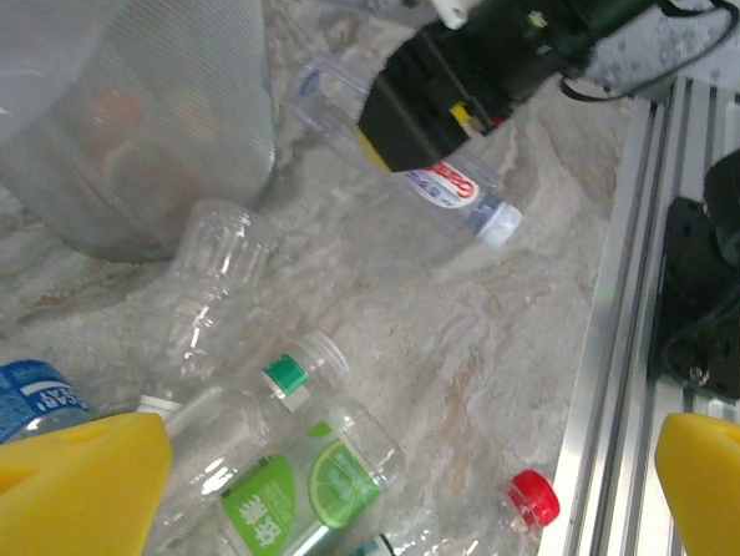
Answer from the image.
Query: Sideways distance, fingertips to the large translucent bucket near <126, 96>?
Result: 0.163 m left
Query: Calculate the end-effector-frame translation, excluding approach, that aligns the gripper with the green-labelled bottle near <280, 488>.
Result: 0.072 m left and 0.163 m down
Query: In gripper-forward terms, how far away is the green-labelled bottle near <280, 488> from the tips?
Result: ~0.121 m
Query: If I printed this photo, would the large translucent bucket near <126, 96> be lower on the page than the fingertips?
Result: no
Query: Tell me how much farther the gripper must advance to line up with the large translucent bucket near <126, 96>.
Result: ~0.219 m
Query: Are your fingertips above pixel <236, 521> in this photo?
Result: yes
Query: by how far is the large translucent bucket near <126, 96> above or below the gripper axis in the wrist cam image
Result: 0.035 m up
